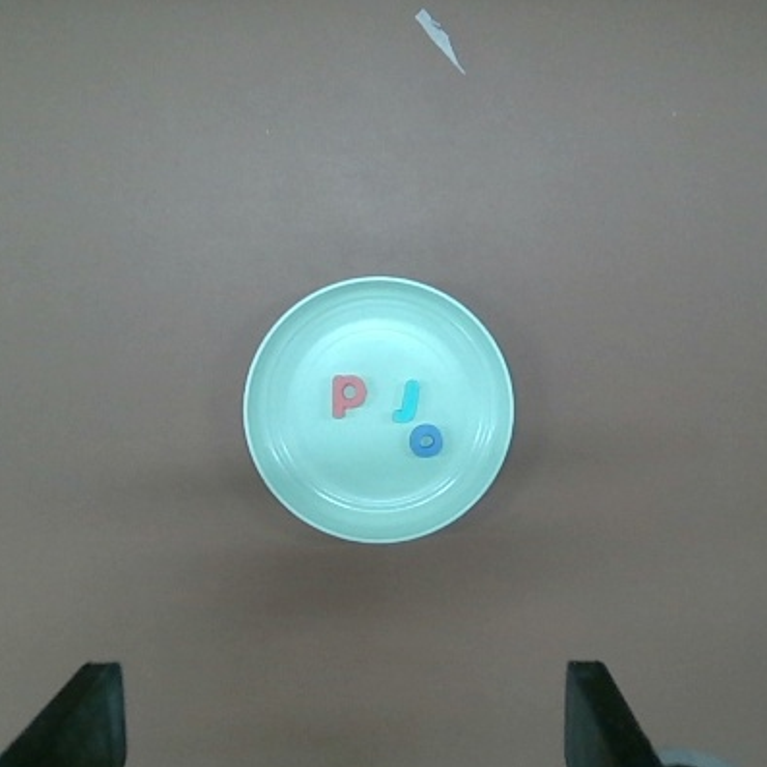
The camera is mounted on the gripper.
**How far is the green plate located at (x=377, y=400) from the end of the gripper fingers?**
The distance separating the green plate located at (x=377, y=400) from the fingertips is 40.4cm.

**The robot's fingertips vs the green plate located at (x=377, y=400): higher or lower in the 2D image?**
In the 2D image, the robot's fingertips appear lower than the green plate located at (x=377, y=400).

